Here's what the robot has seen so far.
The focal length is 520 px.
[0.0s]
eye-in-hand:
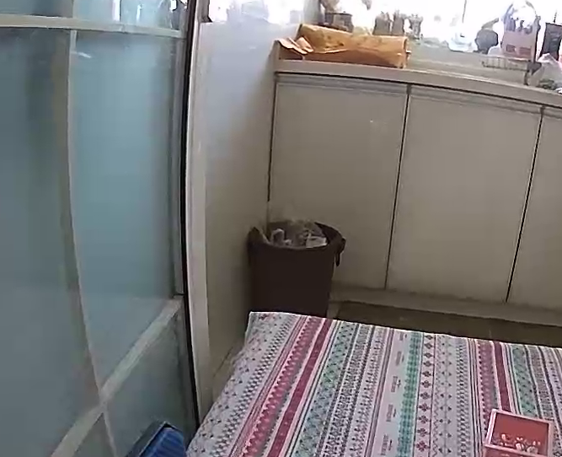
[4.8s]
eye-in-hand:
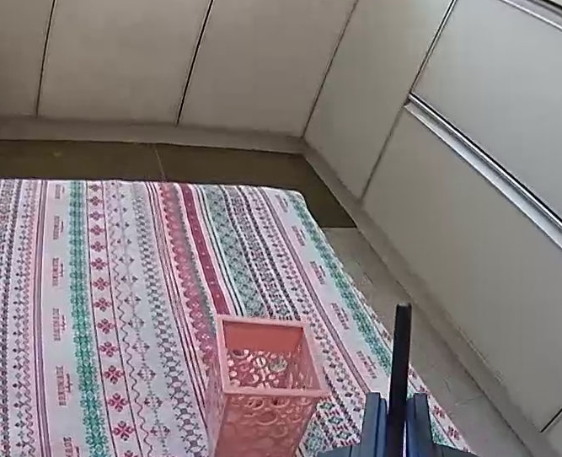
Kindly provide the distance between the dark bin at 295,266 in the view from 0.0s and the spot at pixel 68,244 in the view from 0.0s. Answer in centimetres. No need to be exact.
100 cm

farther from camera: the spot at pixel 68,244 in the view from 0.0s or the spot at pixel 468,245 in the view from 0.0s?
the spot at pixel 468,245 in the view from 0.0s

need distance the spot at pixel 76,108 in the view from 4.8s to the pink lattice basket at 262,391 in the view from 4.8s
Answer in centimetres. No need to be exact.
117 cm

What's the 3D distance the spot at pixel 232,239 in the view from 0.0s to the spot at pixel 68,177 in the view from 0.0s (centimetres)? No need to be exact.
92 cm

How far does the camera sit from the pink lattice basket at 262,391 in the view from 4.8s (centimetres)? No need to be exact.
34 cm

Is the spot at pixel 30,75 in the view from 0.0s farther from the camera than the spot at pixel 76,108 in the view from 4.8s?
nope

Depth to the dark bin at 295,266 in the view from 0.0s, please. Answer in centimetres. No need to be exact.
142 cm

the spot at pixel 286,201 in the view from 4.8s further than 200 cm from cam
nope

